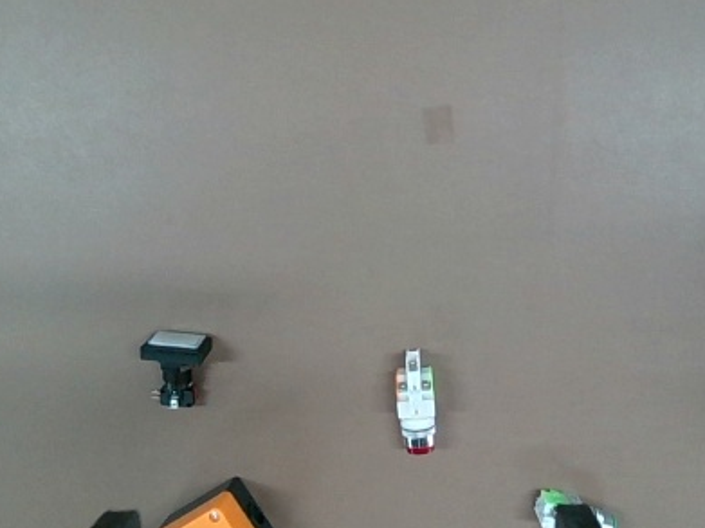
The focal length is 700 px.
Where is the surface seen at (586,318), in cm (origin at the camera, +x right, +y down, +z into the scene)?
(19.5, 4.5, 56.8)

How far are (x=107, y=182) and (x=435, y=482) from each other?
14.69 inches

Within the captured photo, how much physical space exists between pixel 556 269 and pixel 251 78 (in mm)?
293

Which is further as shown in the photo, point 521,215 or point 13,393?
point 13,393

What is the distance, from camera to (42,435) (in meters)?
0.621

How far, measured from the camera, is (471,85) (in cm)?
55.5

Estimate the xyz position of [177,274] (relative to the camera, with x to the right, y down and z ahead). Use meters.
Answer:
(-0.145, 0.009, 0.594)

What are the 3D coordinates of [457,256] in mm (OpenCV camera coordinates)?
(87, -6, 572)

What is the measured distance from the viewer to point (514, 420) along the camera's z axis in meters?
0.583

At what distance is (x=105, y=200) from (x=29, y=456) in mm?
235

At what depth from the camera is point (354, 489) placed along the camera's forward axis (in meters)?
0.603

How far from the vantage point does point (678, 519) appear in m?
0.580

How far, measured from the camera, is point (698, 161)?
0.546 metres

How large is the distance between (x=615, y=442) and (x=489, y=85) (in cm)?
31.6

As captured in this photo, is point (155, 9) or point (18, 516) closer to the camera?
point (155, 9)

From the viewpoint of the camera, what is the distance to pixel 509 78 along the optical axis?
1.809 ft

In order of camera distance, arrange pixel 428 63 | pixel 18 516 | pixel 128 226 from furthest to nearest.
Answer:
pixel 18 516
pixel 128 226
pixel 428 63

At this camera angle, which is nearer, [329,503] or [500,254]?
[500,254]

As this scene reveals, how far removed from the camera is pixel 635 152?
0.549 meters

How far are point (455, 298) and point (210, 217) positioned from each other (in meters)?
0.213

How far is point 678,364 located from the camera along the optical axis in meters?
0.566

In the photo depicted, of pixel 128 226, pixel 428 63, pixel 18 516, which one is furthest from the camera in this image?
pixel 18 516

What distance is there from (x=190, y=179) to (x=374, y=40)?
0.188 meters
